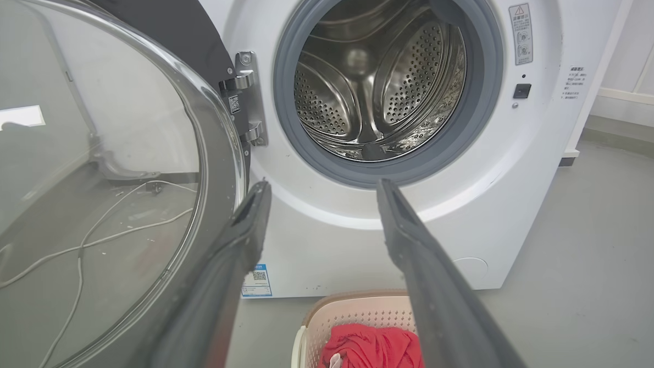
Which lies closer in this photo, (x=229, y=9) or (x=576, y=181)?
(x=229, y=9)

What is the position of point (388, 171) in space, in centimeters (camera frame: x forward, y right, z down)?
(48.8, 11.2, -2.2)

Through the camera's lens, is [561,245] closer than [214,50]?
No

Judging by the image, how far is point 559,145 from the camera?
426mm

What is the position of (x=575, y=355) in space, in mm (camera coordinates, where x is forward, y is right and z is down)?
(525, 509, 353)

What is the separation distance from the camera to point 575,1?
0.315 metres

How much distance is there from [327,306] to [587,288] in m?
0.681

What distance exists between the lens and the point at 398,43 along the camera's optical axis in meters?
0.704

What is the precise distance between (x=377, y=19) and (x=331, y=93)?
22.6cm

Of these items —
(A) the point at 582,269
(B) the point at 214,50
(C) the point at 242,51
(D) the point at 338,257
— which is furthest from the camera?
(A) the point at 582,269

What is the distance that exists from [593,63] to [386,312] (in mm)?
525

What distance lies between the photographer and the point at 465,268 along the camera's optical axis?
586mm

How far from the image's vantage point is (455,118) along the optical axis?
1.494 ft

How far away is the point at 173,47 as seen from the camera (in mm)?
254

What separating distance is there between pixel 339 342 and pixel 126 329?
34.6 cm

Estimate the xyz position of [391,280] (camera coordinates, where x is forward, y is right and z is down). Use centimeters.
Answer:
(60.4, 14.3, 21.5)

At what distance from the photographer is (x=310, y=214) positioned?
504 millimetres

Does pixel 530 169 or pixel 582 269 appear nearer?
pixel 530 169

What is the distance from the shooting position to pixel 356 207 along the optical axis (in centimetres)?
51.3

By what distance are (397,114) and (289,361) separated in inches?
26.91

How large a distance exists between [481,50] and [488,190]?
0.774ft

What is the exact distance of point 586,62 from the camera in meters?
0.355

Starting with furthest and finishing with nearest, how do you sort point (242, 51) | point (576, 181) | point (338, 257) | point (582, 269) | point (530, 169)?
1. point (576, 181)
2. point (582, 269)
3. point (338, 257)
4. point (530, 169)
5. point (242, 51)
